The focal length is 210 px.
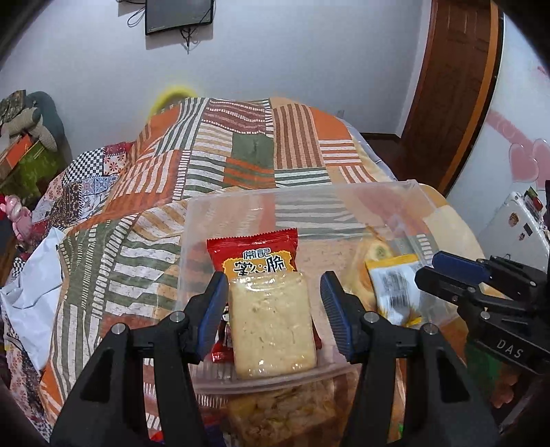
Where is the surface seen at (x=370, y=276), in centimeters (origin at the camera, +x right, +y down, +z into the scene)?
(9.2, 5.3, 18.6)

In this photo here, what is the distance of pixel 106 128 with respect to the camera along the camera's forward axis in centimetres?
97.0

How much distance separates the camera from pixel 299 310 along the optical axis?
13.6 cm

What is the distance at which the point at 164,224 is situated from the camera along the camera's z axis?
25.3 cm

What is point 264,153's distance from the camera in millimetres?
489

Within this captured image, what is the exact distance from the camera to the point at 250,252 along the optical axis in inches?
7.75

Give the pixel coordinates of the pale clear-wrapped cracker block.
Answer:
(271, 326)

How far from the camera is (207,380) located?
14.0 centimetres

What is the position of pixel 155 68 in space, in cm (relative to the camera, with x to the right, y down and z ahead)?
(-72.6, -93.1, 86.5)

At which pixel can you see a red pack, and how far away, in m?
[254, 254], 0.195 m

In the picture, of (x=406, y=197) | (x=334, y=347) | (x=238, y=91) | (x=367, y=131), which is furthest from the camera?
(x=367, y=131)

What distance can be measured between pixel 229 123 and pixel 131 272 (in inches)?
17.16

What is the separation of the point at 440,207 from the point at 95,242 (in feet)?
1.64

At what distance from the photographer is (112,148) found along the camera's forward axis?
0.62m

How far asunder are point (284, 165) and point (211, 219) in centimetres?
34.2

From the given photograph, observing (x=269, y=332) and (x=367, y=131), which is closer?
(x=269, y=332)

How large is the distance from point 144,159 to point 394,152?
2133 mm

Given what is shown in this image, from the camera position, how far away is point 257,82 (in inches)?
46.99

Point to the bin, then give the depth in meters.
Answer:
(343, 192), 0.202 meters

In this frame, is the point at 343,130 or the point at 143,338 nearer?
the point at 143,338
